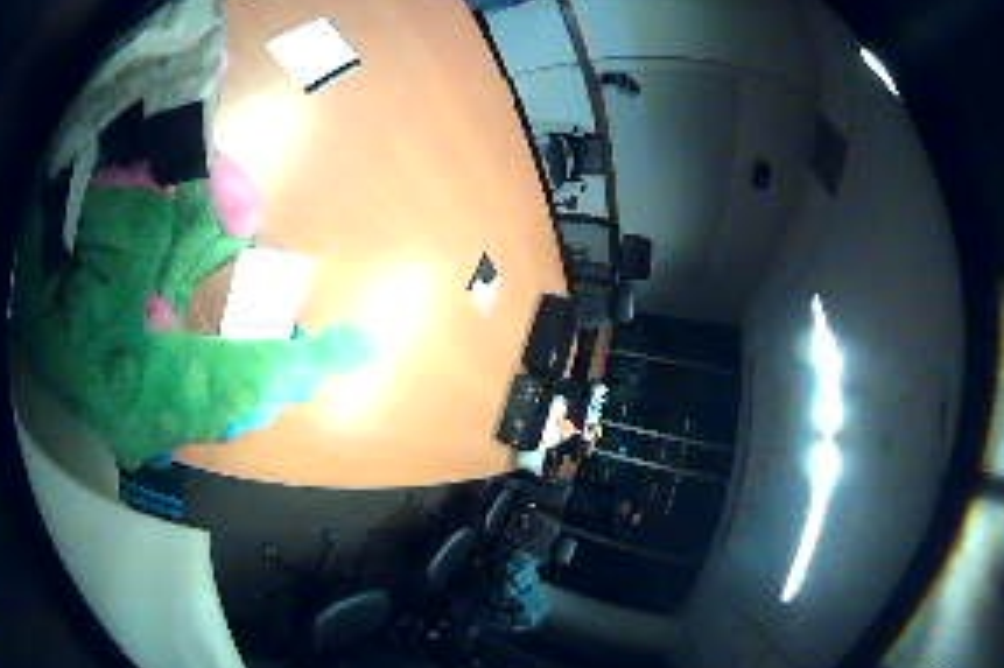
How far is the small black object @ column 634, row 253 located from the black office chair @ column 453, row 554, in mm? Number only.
2297
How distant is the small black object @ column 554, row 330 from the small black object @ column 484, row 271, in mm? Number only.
546
